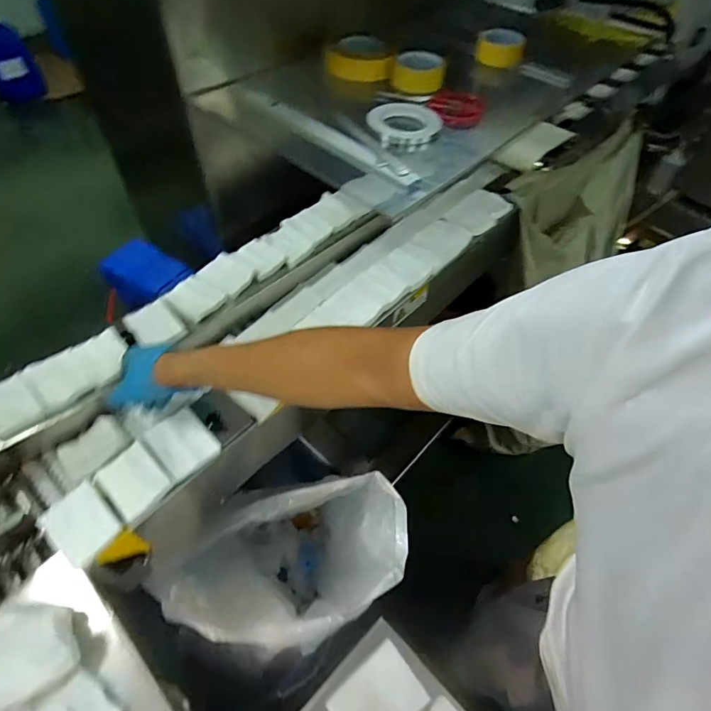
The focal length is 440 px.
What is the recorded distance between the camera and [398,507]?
0.819 m

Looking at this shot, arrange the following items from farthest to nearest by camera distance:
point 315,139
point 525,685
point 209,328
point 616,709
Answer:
point 209,328
point 315,139
point 525,685
point 616,709

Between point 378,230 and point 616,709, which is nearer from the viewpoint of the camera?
point 616,709

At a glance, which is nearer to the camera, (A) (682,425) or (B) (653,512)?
(A) (682,425)

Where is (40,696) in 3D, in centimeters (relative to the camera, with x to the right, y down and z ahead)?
(-32.3, 34.9, 45.6)

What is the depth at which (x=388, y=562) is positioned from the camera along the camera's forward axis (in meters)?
0.745

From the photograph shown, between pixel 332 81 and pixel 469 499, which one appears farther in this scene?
pixel 469 499

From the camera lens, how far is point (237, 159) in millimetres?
829

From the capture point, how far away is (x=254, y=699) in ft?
3.020

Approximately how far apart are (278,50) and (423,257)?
0.511 meters

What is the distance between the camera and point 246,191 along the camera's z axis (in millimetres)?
924

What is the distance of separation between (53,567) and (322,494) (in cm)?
40.7

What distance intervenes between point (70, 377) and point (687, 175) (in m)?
1.995

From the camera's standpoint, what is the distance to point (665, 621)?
0.794ft

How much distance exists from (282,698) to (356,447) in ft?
2.175

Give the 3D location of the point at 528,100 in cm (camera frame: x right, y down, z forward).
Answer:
(31.7, -46.8, 80.9)

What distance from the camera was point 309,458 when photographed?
1.400 meters

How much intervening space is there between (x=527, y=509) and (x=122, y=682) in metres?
1.230

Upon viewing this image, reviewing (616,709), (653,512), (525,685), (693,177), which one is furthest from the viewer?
(693,177)

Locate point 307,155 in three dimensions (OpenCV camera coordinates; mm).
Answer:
(-73, -301, 663)

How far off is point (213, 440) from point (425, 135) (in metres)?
0.560

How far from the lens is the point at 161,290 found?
1.018m

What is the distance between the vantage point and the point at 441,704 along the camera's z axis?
0.461 metres
